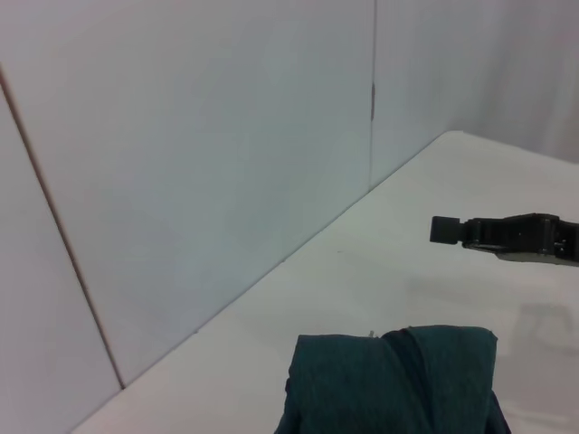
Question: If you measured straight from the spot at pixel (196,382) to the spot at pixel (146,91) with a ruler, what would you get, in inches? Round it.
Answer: roughly 10 inches

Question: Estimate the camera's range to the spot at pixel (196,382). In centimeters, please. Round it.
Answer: Maybe 50 centimeters.

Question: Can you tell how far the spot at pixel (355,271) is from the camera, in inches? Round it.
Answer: Looks like 24 inches.

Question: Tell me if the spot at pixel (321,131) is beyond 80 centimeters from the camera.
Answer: No.

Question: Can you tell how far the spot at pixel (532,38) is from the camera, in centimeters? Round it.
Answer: It's roughly 94 centimeters from the lens.

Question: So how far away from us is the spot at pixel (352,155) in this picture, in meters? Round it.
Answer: The spot at pixel (352,155) sits about 0.65 meters away.

